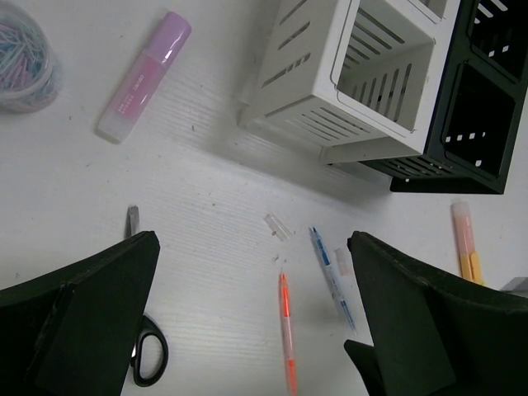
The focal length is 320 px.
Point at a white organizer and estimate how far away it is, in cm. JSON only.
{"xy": [351, 74], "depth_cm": 31.5}
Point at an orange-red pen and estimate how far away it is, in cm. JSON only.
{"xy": [285, 292], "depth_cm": 34.0}
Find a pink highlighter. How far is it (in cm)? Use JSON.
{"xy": [142, 82], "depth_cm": 26.3}
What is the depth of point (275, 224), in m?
0.336
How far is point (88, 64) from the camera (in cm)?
25.9
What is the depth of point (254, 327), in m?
0.331
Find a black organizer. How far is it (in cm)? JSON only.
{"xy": [487, 91], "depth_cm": 28.6}
